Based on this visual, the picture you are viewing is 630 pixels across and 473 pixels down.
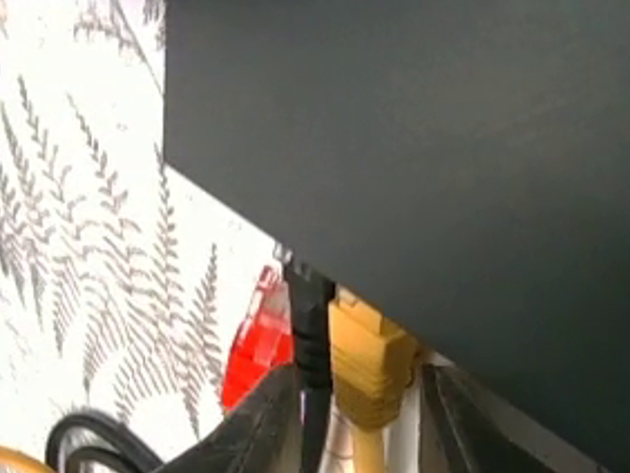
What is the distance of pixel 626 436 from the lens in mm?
92

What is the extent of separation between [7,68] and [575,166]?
0.683ft

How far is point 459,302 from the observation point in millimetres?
106

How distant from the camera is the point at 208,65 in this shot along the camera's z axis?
13.4cm

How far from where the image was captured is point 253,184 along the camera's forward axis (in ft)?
0.44

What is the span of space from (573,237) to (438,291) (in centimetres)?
2.2

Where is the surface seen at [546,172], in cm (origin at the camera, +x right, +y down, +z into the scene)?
(2.4, -0.7, 9.1)

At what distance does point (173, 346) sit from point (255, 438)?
0.12m

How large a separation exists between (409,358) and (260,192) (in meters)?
0.04

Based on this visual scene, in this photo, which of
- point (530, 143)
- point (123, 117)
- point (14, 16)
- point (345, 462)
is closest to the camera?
point (530, 143)

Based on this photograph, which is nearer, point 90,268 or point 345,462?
point 345,462

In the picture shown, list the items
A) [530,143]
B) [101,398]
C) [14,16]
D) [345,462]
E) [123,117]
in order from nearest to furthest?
[530,143] < [345,462] < [123,117] < [14,16] < [101,398]

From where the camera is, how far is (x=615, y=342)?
9.0 centimetres

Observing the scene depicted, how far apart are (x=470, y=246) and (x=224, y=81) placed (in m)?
0.05

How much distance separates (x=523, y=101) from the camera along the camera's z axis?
91mm

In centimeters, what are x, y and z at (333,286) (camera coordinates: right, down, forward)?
(0.3, 0.8, 14.5)

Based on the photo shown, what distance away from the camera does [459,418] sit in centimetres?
11.4

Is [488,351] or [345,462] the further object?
[345,462]

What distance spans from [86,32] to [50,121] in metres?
0.04

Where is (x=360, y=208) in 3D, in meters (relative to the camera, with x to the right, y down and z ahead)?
(0.006, -0.004, 0.116)

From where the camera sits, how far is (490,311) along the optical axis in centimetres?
10.3

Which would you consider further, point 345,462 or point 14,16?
point 14,16

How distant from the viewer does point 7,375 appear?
1.102 feet
